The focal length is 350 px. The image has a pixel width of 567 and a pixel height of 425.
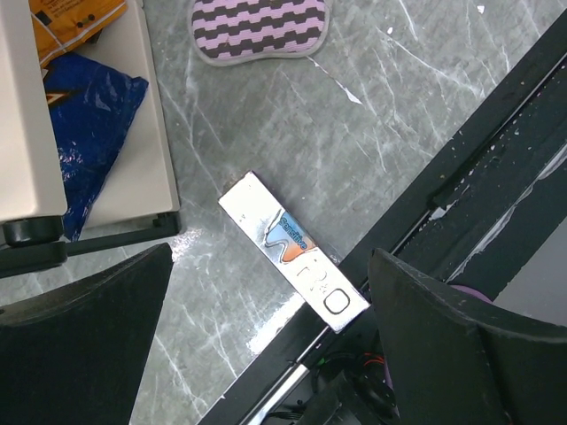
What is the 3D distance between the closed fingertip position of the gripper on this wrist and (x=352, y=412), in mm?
185

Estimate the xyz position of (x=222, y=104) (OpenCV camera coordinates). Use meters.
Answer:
(-0.067, -0.125, 0.392)

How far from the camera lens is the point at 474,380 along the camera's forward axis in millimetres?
66

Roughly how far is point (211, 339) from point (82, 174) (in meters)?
0.23

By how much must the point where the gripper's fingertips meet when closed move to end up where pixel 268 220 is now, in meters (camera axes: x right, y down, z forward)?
(-0.008, -0.012, 0.207)

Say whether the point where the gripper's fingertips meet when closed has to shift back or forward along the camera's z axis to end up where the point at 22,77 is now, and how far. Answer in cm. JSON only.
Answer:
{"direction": "forward", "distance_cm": 1.9}

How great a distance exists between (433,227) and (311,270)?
155mm

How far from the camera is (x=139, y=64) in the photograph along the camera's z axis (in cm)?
36.4

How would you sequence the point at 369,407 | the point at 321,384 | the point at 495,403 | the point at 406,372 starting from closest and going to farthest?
1. the point at 495,403
2. the point at 406,372
3. the point at 369,407
4. the point at 321,384

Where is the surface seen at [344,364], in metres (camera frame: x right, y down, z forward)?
(0.066, 0.161, 0.371)

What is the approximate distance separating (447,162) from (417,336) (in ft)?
1.16

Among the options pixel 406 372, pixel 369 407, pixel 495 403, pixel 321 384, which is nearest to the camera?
pixel 495 403

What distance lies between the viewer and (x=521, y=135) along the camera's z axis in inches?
15.46

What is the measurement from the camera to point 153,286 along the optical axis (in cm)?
13.1

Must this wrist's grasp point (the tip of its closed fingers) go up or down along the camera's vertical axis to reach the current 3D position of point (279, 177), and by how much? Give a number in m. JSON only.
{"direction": "up", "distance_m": 0.060}

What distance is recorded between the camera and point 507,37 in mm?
392

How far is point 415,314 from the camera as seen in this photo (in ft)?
0.32

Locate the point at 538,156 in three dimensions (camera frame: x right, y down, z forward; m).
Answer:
(0.293, -0.067, 0.392)

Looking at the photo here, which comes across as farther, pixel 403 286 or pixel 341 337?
pixel 341 337

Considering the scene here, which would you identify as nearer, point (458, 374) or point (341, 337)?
point (458, 374)

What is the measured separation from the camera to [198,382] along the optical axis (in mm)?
399

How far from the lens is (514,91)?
0.40 meters

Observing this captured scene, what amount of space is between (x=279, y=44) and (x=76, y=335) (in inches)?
14.39

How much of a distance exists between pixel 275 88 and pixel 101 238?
0.793ft

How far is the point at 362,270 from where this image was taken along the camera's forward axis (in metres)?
0.40

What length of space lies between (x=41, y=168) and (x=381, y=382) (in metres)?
0.30

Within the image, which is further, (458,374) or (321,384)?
(321,384)
